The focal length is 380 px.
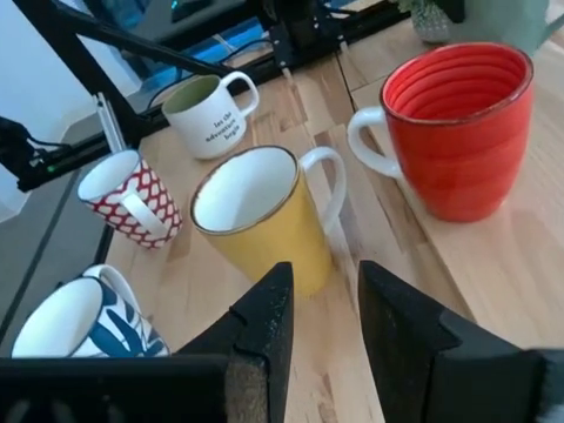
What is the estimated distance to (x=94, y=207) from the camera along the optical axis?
1.389ft

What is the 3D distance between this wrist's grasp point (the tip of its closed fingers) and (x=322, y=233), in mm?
221

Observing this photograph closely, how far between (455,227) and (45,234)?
276.7 centimetres

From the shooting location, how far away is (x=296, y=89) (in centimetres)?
62.7

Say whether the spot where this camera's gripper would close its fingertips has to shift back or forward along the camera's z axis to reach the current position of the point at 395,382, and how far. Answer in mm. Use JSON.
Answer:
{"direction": "back", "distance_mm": 32}

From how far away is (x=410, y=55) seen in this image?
0.557 metres

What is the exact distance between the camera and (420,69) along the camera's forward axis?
260 mm

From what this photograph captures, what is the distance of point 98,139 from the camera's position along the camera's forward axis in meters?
0.774

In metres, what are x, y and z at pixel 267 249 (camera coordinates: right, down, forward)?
(-0.011, 0.028, 0.286)

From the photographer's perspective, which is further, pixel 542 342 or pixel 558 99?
pixel 558 99

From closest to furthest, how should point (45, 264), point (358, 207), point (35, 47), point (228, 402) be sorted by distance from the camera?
point (228, 402) → point (358, 207) → point (45, 264) → point (35, 47)

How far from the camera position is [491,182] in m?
0.239

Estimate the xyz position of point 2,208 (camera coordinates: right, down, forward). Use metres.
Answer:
(-2.024, -0.021, 2.793)

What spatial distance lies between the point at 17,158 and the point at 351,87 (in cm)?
64.2

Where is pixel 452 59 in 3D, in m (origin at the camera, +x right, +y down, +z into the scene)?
(0.116, -0.103, 0.255)

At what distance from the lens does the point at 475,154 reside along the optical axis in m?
0.220

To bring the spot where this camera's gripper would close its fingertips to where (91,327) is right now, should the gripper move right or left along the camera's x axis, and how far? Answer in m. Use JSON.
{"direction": "left", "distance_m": 0.152}

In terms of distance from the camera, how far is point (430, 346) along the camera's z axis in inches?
2.43

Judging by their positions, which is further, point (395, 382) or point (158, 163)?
point (158, 163)

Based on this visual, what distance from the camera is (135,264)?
1.577 feet

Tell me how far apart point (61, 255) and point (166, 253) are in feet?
6.948

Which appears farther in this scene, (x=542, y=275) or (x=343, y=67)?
(x=343, y=67)

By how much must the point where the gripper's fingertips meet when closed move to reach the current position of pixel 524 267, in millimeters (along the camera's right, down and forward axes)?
(146, 18, 136)

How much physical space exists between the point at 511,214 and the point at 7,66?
12.570 ft

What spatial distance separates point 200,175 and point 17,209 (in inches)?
115.77

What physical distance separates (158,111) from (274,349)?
2.515 ft

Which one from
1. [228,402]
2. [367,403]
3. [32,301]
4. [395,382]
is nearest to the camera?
[228,402]
